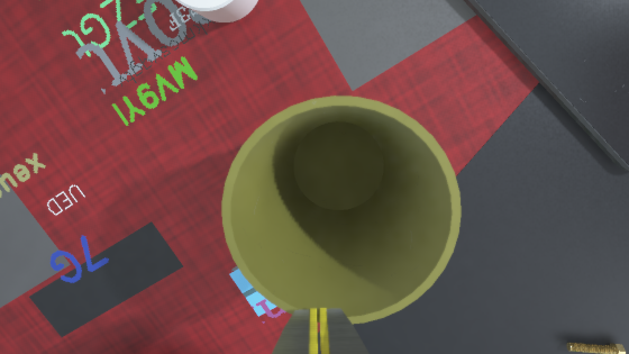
the bolt at <599, 348> range from camera: 0.24 m
est. distance the phone at <593, 52> to the cup at <342, 208>: 0.15 m
viewer distance to the cup at <342, 208>: 0.23 m
the spot at pixel <322, 262> z-depth: 0.18 m
